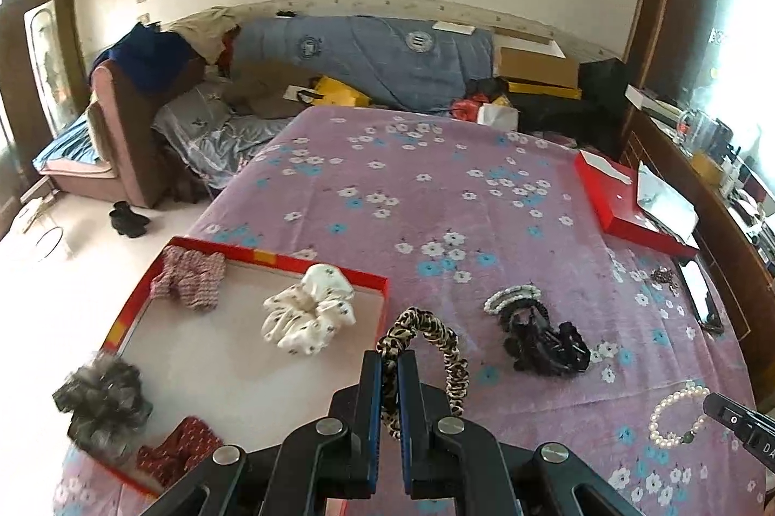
[INFO] white scrunchie (x, y): (x=309, y=313)
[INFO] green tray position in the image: no green tray in view
[INFO] depth at the red tray near (x=122, y=316): 262 mm
